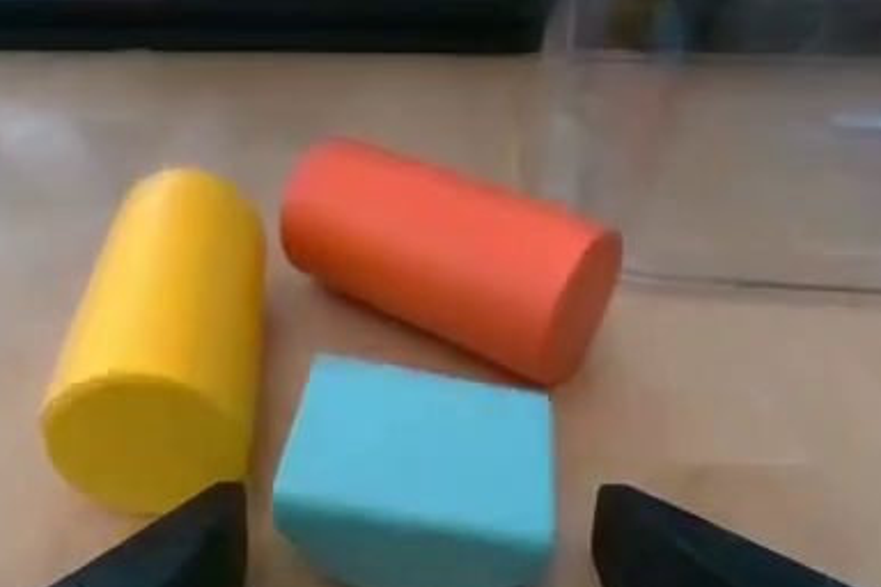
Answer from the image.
(1) In a per-half count of items, which half's total, right or left, does the yellow cylinder at (159, 335) add to?
Solution: left
(2) After trading the spots of the yellow cylinder at (159, 335) and the light-blue half-round block at (414, 478), which way would the light-blue half-round block at (414, 478) have moved in the picture, right or left?
Solution: left
(3) Viewing this photo on a small screen that starts at the top and scrolls down, which of the orange cylinder at (450, 253) or the light-blue half-round block at (414, 478) comes into view first?
Solution: the orange cylinder
(4) If the items were listed from top to bottom as they appear in the image, would the yellow cylinder at (159, 335) come before the light-blue half-round block at (414, 478)?
Solution: yes
